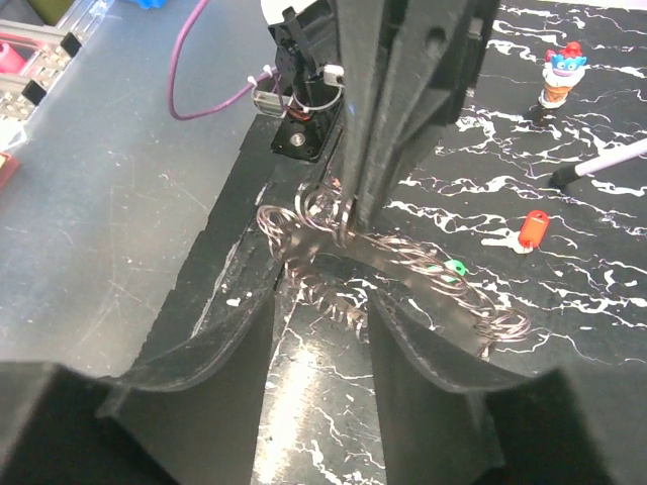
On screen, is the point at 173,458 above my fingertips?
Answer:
No.
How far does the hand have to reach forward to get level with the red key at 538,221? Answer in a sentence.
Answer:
Measured along the approach axis, the fingertips are short of the red key at 538,221 by 22.3 cm.
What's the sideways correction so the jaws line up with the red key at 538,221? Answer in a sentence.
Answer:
To line the gripper up with the red key at 538,221, it needs to move 23.8 cm right.
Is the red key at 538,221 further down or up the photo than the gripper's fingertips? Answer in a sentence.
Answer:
In the photo, the red key at 538,221 appears further up.
